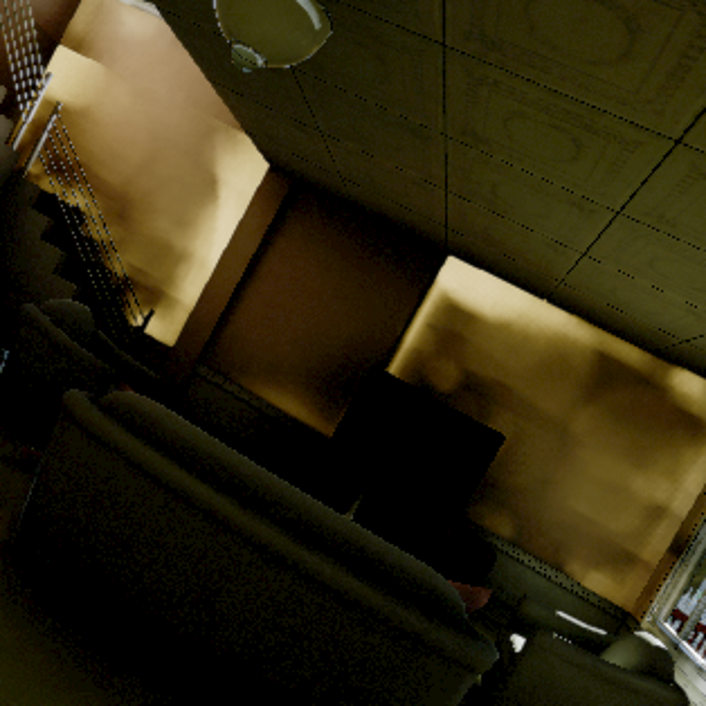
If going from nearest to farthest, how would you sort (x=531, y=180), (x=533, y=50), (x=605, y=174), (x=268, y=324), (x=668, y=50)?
(x=668, y=50), (x=533, y=50), (x=605, y=174), (x=531, y=180), (x=268, y=324)

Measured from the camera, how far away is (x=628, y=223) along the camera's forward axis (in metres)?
4.01

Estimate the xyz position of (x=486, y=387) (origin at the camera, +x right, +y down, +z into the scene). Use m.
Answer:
(1.21, 0.33, 6.88)

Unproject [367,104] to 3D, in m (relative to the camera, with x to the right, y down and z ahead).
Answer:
(0.06, -1.43, 4.21)

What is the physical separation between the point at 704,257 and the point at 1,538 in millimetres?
3735

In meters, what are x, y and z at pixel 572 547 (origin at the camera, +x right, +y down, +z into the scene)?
(1.92, 1.75, 6.66)

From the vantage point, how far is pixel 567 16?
2.50 m

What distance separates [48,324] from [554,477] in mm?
4576

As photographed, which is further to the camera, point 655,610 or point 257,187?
point 257,187

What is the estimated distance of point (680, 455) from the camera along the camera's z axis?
261 inches

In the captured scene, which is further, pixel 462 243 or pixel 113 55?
pixel 113 55

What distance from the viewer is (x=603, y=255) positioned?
473 centimetres

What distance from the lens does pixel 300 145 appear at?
586 cm

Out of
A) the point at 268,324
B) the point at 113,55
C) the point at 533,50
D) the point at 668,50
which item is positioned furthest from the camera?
the point at 113,55

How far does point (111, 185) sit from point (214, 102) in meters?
1.41

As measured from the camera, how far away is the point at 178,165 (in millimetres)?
7456

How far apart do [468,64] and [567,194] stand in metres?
1.16

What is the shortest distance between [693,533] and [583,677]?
2.66 meters

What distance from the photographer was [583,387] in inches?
267

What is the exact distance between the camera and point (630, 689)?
13.0 ft

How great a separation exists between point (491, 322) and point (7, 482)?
4.60 m

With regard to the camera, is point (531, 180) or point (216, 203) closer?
point (531, 180)

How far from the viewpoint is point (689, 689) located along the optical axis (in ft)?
15.8
